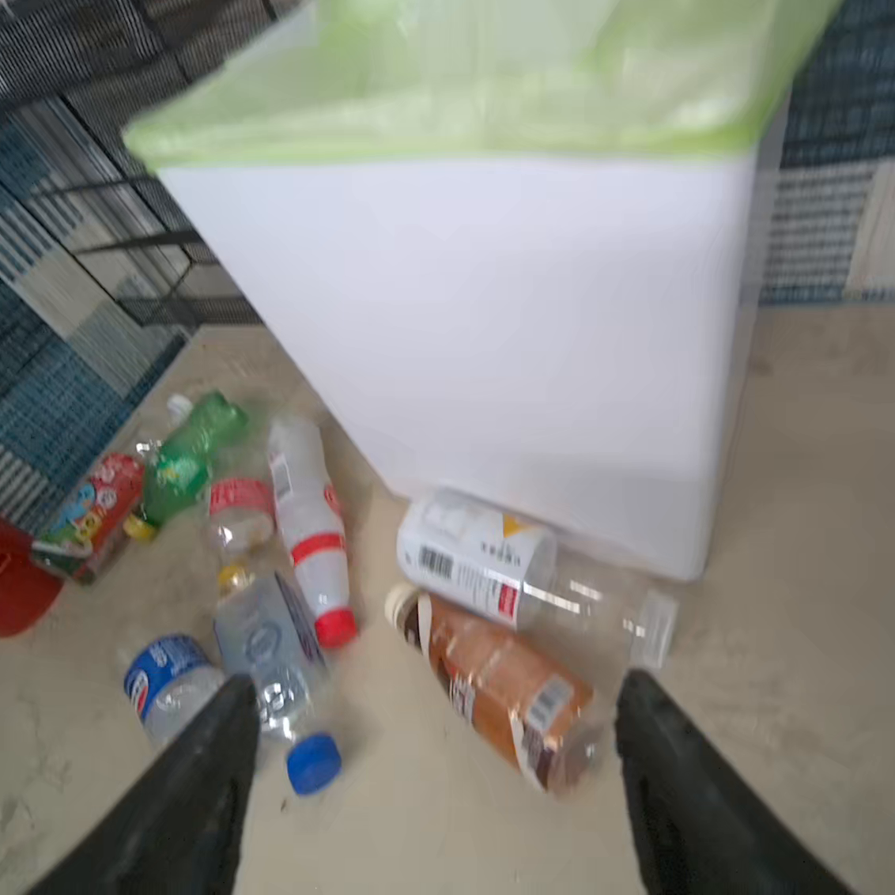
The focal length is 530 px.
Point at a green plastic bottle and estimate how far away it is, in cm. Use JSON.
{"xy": [216, 425], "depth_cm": 55.3}
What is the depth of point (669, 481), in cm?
28.1
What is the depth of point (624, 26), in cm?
14.3
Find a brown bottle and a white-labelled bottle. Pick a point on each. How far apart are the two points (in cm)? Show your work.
Brown bottle: at (516, 692), depth ~ 30.0 cm
White-labelled bottle: at (311, 524), depth ~ 44.1 cm
Offset in the image plane ~ 16.1 cm
Depth offset = 44.1 - 30.0 = 14.1 cm
Distance = sqrt(offset in the image plane**2 + depth offset**2) = sqrt(16.1**2 + 14.1**2) = 21.4 cm
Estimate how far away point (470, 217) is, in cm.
20.8
